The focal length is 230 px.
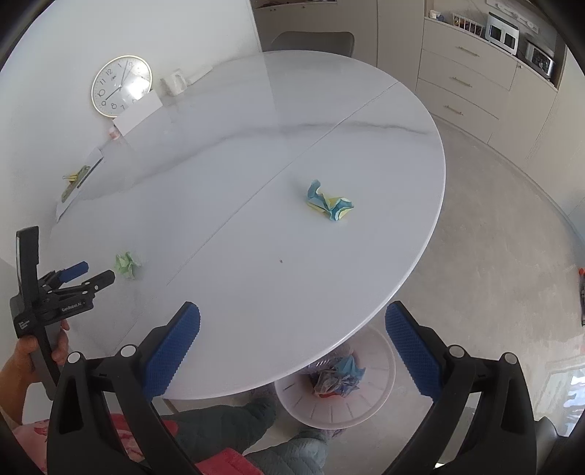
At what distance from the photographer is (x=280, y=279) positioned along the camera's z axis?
268mm

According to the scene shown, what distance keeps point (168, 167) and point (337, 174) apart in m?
0.351

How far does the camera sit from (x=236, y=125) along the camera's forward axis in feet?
1.470

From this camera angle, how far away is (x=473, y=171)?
47.39 inches

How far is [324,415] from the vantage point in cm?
39.1

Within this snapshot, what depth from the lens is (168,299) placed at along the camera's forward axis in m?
0.275

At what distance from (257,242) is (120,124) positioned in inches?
29.52

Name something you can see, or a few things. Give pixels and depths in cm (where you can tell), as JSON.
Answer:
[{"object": "white bin", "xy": [336, 387], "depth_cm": 48.3}, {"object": "chair", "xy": [311, 42]}]

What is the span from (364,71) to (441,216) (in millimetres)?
921

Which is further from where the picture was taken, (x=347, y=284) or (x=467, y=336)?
(x=467, y=336)

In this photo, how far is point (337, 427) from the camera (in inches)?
12.93

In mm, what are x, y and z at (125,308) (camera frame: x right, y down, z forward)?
(-267, 109, 276)

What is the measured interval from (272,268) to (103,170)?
666mm

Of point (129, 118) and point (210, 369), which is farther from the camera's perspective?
point (129, 118)

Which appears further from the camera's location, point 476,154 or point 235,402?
point 476,154

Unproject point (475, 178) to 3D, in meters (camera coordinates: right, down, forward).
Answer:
(1.316, -0.448, 1.175)

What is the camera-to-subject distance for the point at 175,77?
59.5 cm

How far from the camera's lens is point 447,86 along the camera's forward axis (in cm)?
118.4
